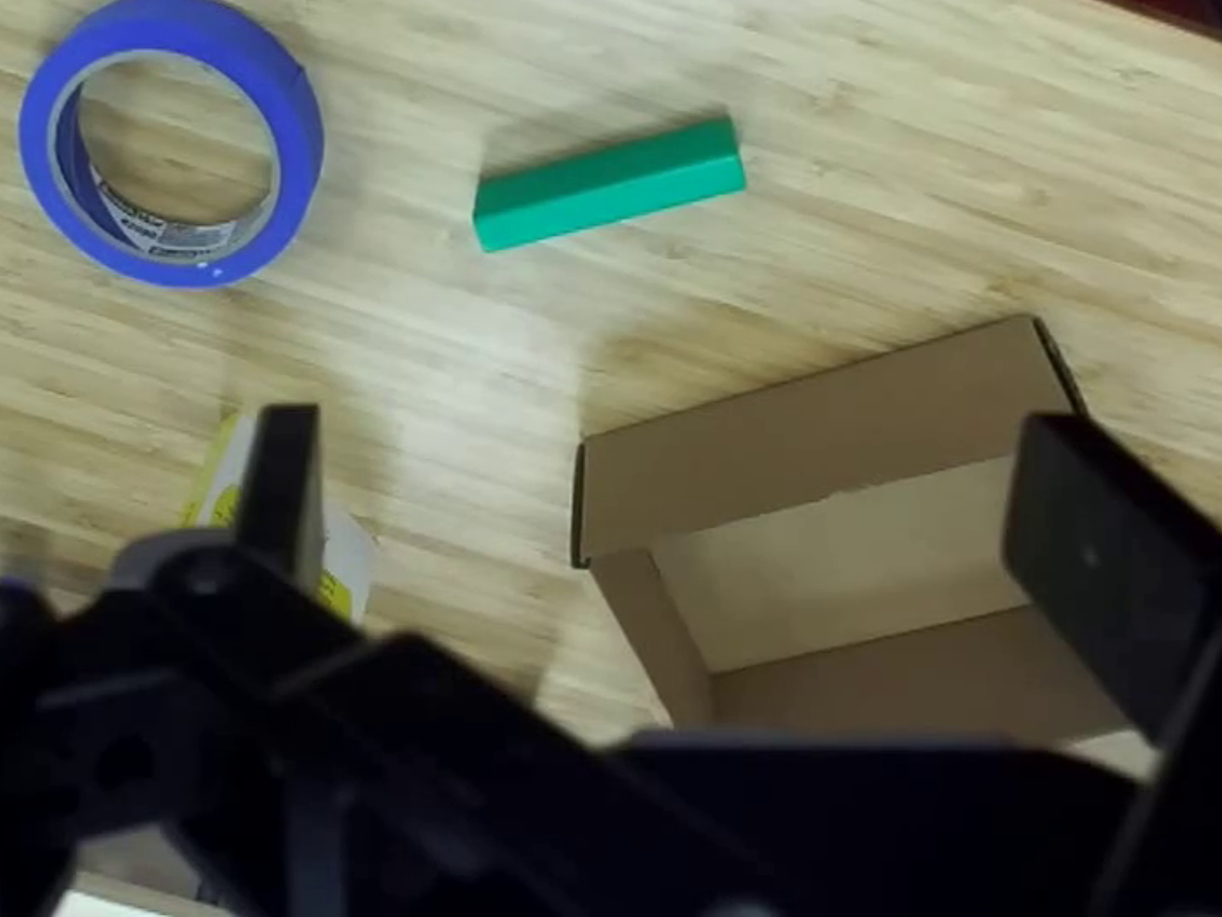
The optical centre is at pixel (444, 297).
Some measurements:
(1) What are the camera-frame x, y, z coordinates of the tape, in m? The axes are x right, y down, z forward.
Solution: (-0.091, -0.088, 0.411)
